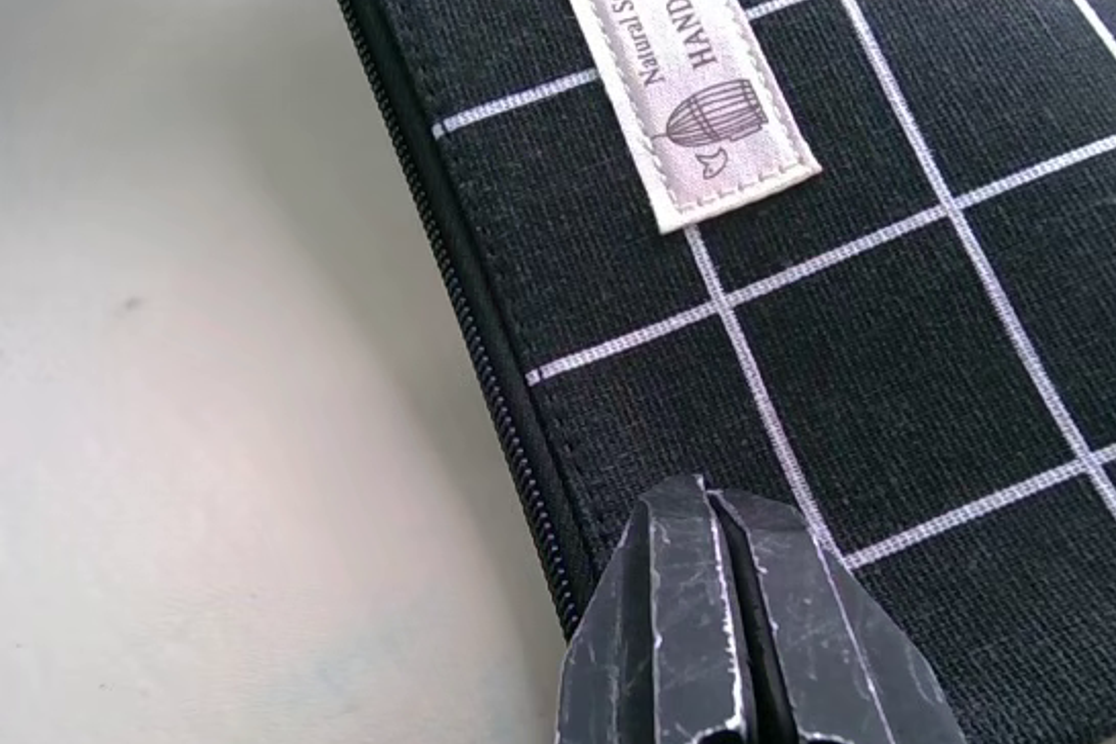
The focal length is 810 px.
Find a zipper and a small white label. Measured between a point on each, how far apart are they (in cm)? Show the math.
Zipper: at (487, 373), depth ≈ 11.6 cm
Small white label: at (706, 111), depth ≈ 12.2 cm
Gap across the image ≈ 5.1 cm
Depth gap = 12.2 - 11.6 = 0.6 cm
Straight-line distance = √(gap across the image² + depth gap²) = √(5.1² + 0.6²) = 5.1 cm
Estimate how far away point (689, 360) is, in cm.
11.3
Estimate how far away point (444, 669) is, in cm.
11.7
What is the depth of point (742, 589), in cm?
7.2
